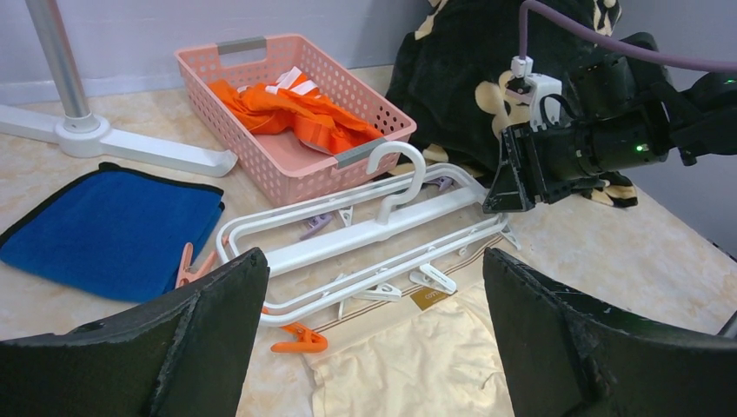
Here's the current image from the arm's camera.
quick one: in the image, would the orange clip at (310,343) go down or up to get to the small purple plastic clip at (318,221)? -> Up
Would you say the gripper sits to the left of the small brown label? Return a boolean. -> True
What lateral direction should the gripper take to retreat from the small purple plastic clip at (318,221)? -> Right
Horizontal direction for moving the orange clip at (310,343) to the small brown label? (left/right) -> Right
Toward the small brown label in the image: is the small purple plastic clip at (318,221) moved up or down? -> Down
